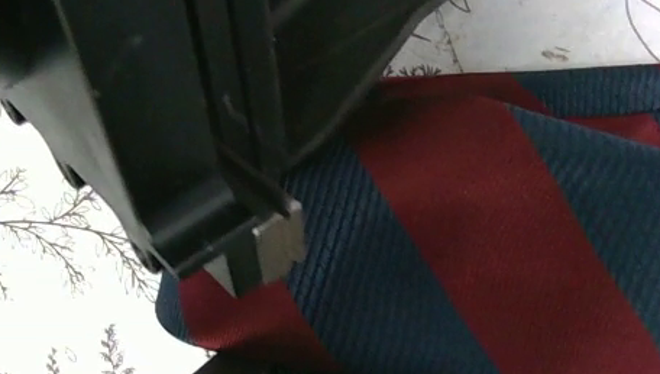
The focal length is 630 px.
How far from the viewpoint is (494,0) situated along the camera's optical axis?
5.61 inches

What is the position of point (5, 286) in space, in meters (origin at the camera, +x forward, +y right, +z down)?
(0.168, -0.091, 0.028)

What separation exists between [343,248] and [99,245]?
91mm

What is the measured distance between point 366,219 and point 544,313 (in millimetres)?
30

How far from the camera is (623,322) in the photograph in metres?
0.095

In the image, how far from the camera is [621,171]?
99mm

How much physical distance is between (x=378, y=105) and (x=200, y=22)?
0.162 feet

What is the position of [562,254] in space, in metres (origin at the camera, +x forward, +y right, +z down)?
(0.097, 0.035, 0.010)

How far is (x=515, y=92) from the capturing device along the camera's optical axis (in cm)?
13.7

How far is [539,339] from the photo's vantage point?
0.313 feet

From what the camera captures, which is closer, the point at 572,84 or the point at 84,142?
the point at 84,142

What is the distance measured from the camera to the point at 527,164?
100 millimetres

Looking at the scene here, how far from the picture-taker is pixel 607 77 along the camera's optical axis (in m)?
0.134

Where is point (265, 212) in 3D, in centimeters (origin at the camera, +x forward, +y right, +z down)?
(6.6, -0.7, 0.3)

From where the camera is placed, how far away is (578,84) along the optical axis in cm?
13.5

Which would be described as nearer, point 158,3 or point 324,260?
point 158,3

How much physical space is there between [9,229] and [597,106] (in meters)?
0.150

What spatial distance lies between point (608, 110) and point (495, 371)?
65 millimetres

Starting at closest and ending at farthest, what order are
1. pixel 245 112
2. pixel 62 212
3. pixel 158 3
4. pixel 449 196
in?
pixel 158 3
pixel 245 112
pixel 449 196
pixel 62 212

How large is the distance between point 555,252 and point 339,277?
3.3 cm

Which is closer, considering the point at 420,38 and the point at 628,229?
the point at 628,229

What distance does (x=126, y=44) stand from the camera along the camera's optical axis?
51mm

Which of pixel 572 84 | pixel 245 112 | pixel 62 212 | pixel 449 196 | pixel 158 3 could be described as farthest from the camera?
pixel 62 212
